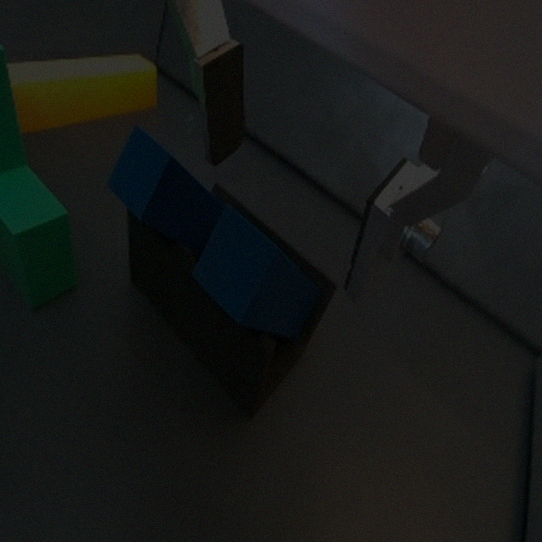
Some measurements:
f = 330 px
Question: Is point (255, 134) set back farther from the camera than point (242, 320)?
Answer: yes

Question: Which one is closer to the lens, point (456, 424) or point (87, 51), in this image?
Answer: point (456, 424)

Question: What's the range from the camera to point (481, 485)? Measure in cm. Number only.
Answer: 20.7

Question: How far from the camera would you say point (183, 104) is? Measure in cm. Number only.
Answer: 45.4

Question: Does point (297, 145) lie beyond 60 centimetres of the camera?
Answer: no

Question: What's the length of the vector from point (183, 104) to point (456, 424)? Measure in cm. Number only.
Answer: 41.9

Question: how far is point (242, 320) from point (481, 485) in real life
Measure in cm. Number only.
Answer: 18.1

